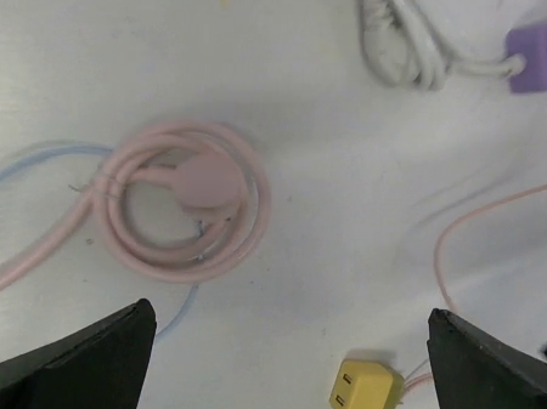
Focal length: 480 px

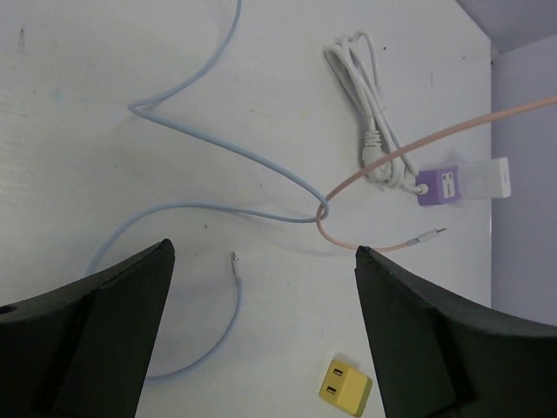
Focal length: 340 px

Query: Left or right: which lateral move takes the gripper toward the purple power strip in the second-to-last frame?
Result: right
